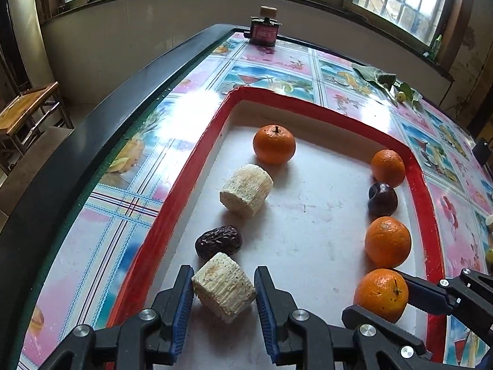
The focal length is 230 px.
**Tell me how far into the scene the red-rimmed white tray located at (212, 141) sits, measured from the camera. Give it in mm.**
172

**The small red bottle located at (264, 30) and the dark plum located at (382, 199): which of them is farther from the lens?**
small red bottle

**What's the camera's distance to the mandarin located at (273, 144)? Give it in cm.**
16.4

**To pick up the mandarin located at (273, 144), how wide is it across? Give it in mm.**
34

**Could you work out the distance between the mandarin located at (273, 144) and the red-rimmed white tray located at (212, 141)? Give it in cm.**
4.8

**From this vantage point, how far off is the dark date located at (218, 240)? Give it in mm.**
128

